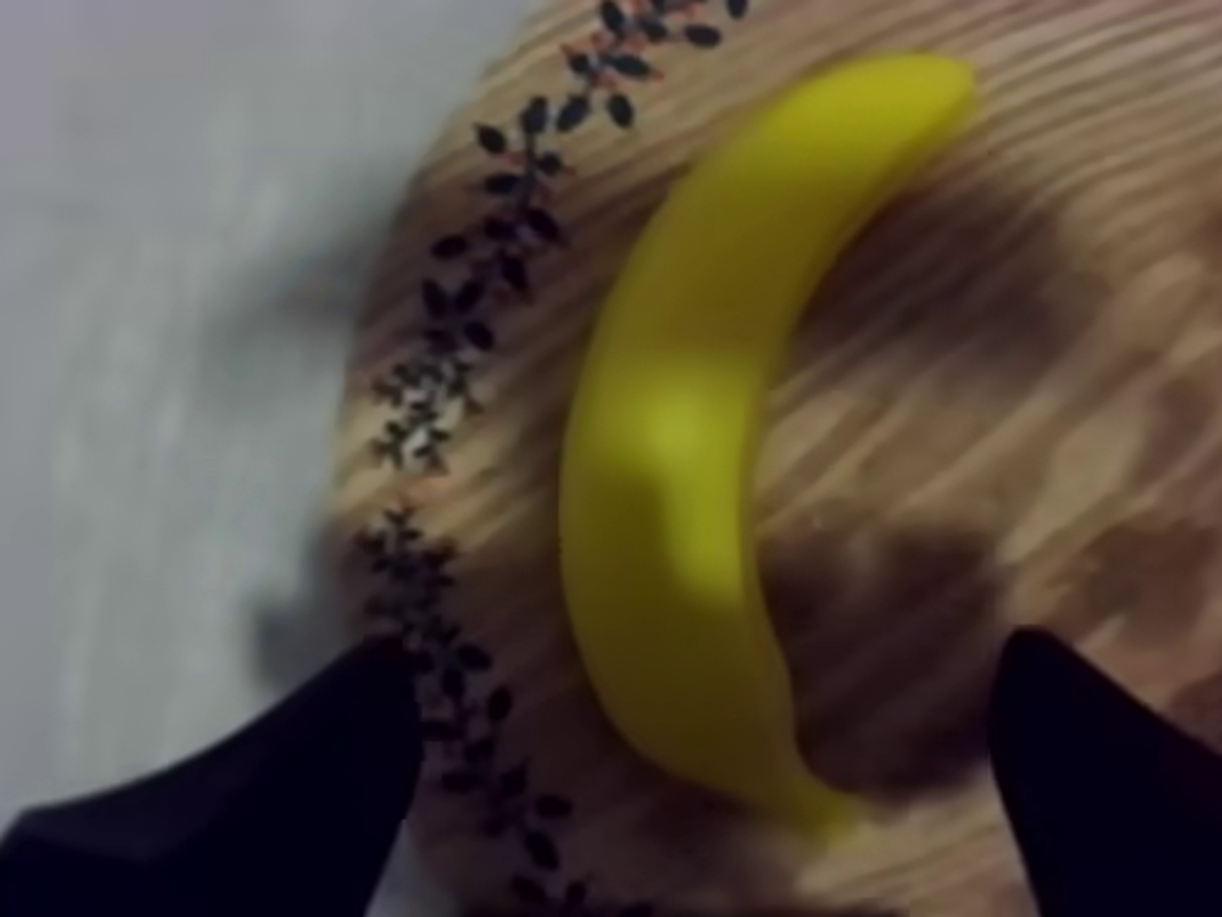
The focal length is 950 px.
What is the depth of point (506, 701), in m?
0.175
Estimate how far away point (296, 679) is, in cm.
18.5
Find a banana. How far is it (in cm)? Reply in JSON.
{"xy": [757, 220], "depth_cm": 14.7}
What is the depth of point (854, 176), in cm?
15.2
